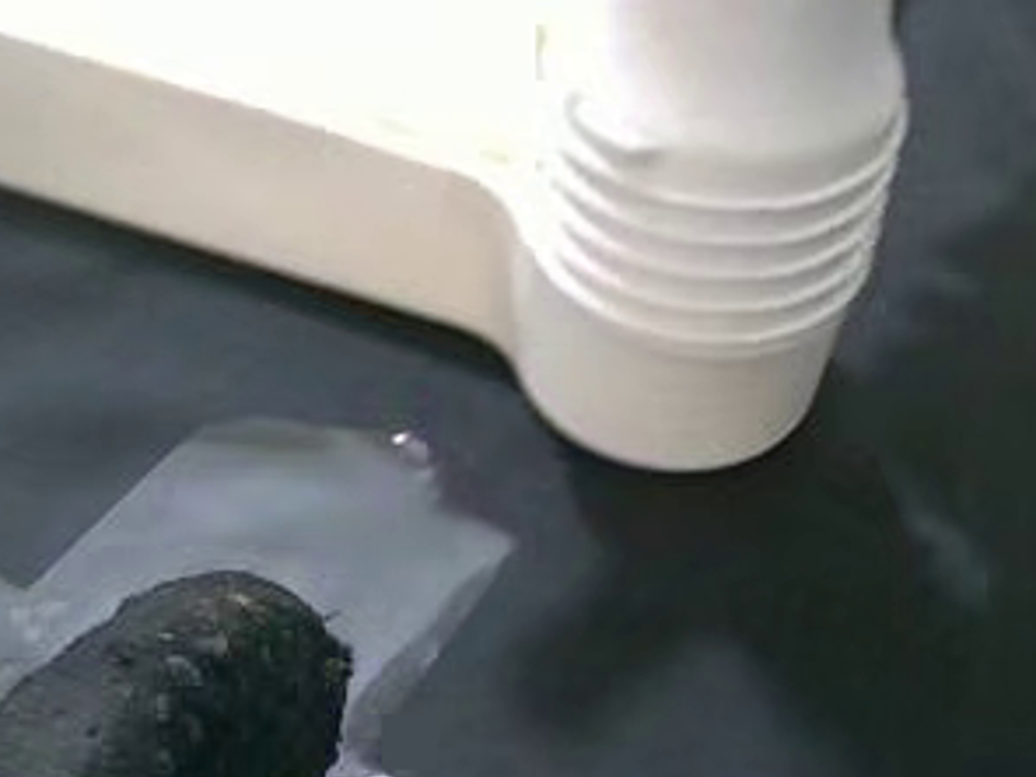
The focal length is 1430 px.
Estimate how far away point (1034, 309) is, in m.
0.271
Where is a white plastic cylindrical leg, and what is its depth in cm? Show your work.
Pixel: (698, 218)
Opposite edges: (586, 46), (906, 109)
Span in pixels = sqrt((906 - 586)^2 + (109 - 46)^2) = 326 px
True span: about 4.6 cm
Depth = focal length * true span / span in pixels = 1430 * 4.6 / 326 = 20.2 cm
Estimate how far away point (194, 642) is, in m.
0.081
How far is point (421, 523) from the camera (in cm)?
21.6
